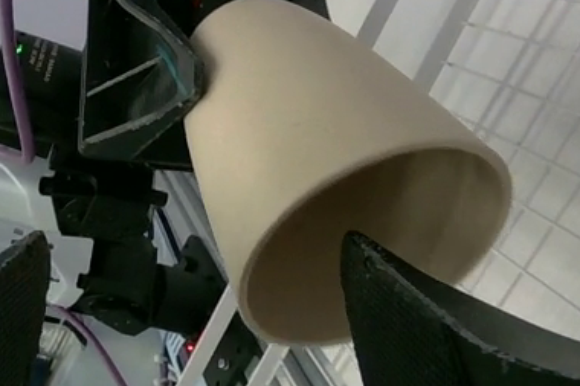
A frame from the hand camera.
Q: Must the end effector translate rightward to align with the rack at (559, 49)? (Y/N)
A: Y.
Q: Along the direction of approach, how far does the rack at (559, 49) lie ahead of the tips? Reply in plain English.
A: The approach depth from the fingertips to the rack at (559, 49) is about 19.5 centimetres.
